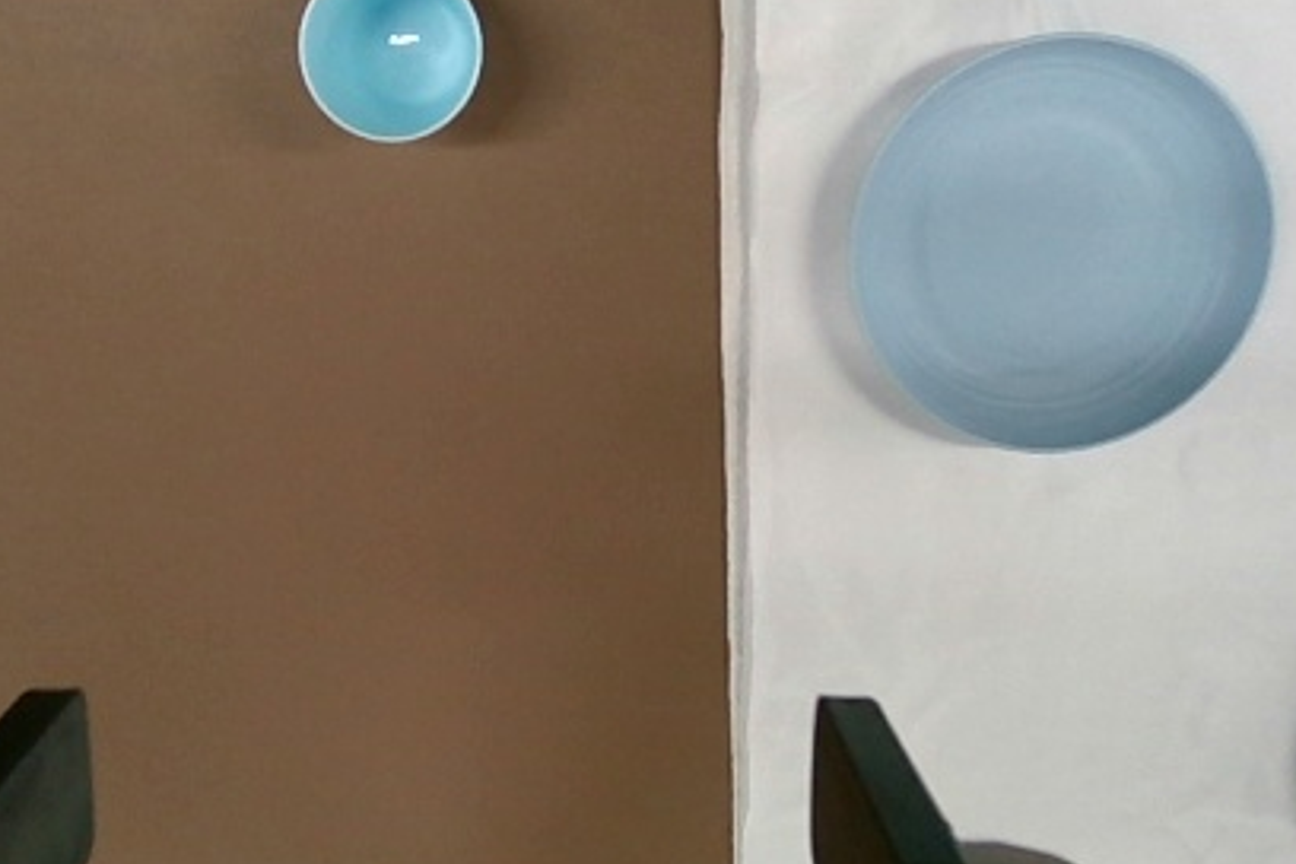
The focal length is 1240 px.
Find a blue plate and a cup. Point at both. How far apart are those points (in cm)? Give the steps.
Blue plate: pixel (1062, 243), depth: about 58.5 cm
Cup: pixel (392, 49), depth: about 58.1 cm
Difference in the image plane: about 33.2 cm
Depth difference = 58.5 - 58.1 = 0.4 cm
Straight-line distance = sqrt(difference in the image plane^2 + depth difference^2) = sqrt(33.2^2 + 0.4^2) = 33.2 cm
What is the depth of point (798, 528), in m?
0.615
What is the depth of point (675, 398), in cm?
60.7
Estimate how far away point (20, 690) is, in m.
0.641
